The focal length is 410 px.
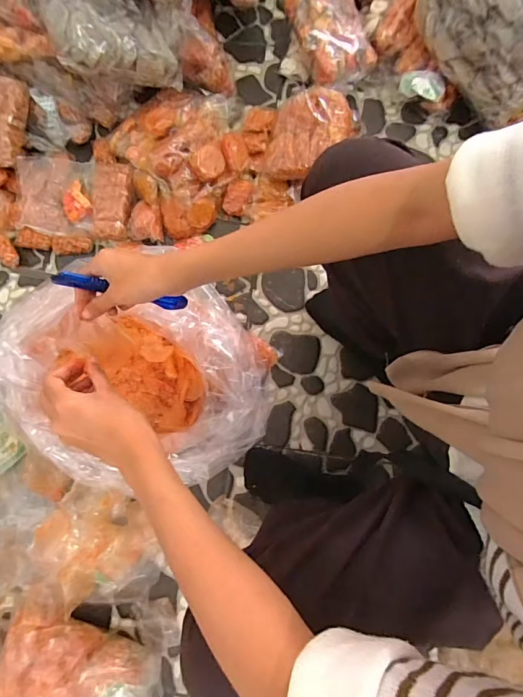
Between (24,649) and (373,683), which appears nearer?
(373,683)

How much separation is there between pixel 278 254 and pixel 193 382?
0.310 metres

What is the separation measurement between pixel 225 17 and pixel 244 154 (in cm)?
32.0

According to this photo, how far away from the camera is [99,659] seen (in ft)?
1.853

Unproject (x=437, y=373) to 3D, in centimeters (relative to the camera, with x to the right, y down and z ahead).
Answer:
(18.9, 2.8, 45.3)

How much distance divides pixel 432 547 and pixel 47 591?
1.839 feet

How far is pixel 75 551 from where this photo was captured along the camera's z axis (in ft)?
1.918

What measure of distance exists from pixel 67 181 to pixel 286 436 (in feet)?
2.005

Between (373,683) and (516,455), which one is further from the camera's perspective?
(516,455)

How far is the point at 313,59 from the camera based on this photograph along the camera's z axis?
746 millimetres

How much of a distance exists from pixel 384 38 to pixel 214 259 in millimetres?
674

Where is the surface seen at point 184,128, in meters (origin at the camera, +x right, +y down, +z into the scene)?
(-0.137, -0.384, 0.712)

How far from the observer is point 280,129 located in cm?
72.8

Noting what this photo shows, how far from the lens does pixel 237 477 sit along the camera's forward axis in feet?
2.243

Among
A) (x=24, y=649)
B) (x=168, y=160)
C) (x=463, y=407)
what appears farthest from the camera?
(x=168, y=160)

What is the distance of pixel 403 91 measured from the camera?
29.79 inches

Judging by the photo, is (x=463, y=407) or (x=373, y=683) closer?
(x=373, y=683)

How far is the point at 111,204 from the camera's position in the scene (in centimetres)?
73.3

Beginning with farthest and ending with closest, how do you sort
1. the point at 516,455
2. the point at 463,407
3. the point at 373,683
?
the point at 463,407, the point at 516,455, the point at 373,683

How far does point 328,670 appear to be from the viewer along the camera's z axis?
0.224 m

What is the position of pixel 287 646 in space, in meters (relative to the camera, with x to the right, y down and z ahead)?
(0.016, 0.188, 0.258)

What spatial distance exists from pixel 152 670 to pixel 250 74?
104.5cm

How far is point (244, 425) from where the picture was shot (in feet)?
1.865
